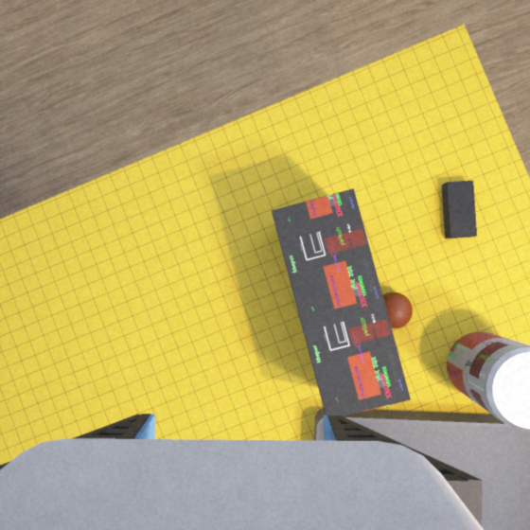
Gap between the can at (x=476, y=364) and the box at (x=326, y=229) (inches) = 3
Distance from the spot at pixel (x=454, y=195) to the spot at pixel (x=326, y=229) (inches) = 7
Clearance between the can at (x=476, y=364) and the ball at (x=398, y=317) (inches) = 2
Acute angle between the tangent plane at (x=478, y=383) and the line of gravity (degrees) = 0
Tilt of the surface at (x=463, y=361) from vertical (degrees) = 0
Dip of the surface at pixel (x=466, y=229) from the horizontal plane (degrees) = 0
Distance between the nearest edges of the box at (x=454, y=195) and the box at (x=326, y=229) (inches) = 4
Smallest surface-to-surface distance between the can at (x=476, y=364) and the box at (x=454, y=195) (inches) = 4
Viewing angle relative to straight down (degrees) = 3
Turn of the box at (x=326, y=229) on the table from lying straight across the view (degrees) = 75
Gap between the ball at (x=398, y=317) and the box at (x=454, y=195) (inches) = 3
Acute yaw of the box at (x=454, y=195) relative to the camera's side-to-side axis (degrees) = 87
